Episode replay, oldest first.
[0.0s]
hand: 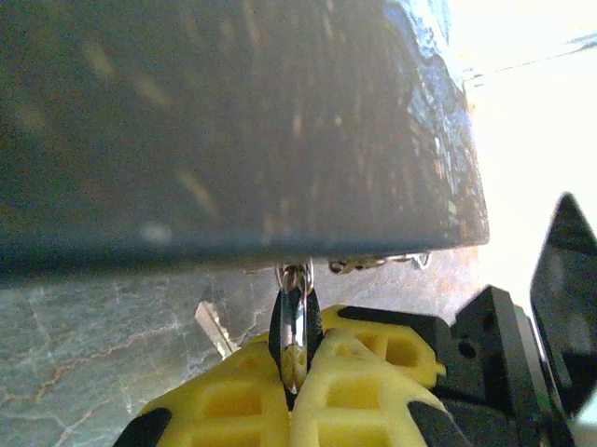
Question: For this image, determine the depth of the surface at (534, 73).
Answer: 0.665 m

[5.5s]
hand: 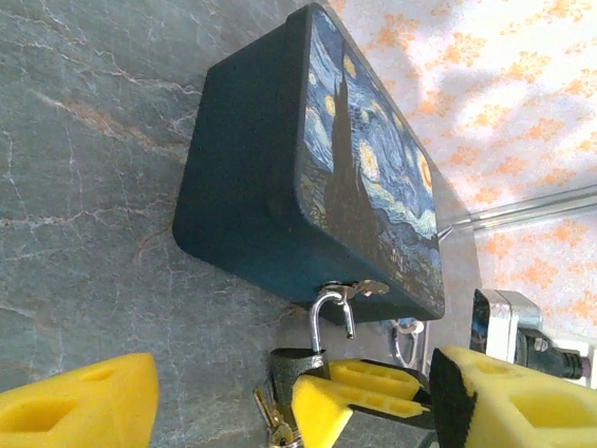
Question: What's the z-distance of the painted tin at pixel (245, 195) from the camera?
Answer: 0.172 m

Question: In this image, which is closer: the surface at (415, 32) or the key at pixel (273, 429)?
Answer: The key at pixel (273, 429)

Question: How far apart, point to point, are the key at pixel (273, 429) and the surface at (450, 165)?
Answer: 0.630 m

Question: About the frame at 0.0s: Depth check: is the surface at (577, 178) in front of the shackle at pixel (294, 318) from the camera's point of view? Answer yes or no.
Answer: No

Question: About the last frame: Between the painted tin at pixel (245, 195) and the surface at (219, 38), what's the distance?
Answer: 0.143 m

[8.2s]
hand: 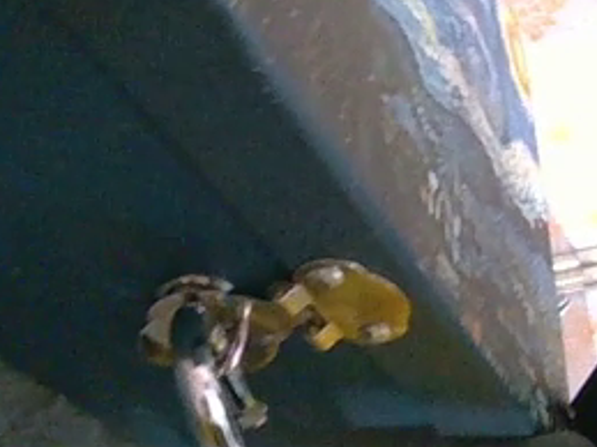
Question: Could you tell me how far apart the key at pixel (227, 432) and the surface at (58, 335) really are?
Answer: 0.041 m

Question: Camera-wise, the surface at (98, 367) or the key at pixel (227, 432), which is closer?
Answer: The key at pixel (227, 432)

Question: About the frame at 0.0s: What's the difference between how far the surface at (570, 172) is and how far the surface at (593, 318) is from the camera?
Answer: 0.533 m

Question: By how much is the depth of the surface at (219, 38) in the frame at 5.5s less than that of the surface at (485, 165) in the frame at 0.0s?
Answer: 0.435 m

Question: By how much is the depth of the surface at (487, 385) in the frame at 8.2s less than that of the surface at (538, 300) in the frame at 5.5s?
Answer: 0.614 m

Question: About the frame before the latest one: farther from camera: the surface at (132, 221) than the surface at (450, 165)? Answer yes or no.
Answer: No

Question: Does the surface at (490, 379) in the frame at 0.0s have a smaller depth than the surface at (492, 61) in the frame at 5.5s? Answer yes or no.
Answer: Yes

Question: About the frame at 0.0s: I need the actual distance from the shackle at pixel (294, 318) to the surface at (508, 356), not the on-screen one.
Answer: 0.083 m

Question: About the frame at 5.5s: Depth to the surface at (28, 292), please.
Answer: 0.140 m

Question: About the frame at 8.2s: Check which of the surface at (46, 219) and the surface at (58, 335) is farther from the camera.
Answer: The surface at (58, 335)

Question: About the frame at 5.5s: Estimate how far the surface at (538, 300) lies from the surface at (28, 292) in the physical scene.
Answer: 0.823 m

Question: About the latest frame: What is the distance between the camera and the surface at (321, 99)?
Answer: 0.097 m

